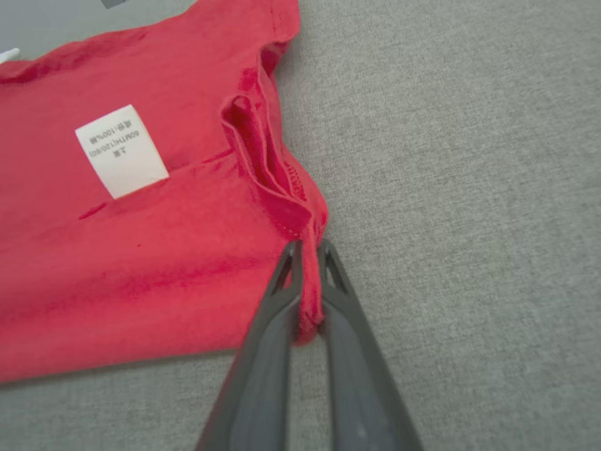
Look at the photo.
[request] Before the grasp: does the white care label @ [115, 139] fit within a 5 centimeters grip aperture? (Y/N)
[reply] Y.
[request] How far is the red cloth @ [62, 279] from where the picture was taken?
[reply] 12.1 centimeters.
